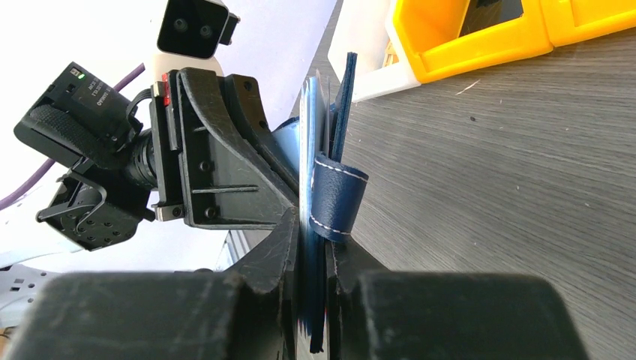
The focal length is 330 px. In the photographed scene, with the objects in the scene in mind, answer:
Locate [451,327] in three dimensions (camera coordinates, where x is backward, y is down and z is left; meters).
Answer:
(-0.031, 0.014, -0.013)

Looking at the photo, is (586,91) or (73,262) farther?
(73,262)

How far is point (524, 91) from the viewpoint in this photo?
0.26 meters

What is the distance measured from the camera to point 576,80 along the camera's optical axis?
0.22 meters

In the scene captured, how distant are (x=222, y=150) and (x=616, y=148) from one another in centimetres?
23.9

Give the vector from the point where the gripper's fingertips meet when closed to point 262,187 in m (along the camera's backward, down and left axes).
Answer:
(-0.031, -0.013, 0.029)

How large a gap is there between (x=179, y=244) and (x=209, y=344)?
81.8cm

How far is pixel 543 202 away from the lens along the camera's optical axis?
221mm

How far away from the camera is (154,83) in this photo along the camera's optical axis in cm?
21.2

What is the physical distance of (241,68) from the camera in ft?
2.23

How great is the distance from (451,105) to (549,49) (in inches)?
4.01

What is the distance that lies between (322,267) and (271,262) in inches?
0.88

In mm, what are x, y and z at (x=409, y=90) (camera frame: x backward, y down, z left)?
(-376, -105, -104)

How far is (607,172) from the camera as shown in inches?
7.67

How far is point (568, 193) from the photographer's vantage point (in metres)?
0.21

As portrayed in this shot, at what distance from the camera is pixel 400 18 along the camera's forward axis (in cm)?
29.3

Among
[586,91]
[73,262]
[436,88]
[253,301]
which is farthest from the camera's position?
[73,262]

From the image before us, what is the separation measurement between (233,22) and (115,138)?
0.12 metres

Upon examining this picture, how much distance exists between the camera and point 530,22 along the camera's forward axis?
0.21 metres

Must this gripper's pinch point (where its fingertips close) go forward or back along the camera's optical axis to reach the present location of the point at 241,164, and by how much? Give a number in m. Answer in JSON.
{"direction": "forward", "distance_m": 0.040}

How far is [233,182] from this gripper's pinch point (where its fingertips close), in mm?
68

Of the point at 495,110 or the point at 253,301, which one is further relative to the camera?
the point at 495,110

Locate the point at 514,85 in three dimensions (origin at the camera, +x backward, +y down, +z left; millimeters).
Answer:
(-264, -79, -159)

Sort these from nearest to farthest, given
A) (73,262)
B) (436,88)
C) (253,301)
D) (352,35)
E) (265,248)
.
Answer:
(253,301) < (265,248) < (436,88) < (352,35) < (73,262)

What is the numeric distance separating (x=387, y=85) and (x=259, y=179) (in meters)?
0.23

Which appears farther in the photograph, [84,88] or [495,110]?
[495,110]

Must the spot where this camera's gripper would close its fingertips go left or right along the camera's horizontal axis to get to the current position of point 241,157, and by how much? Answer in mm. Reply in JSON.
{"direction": "left", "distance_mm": 41}
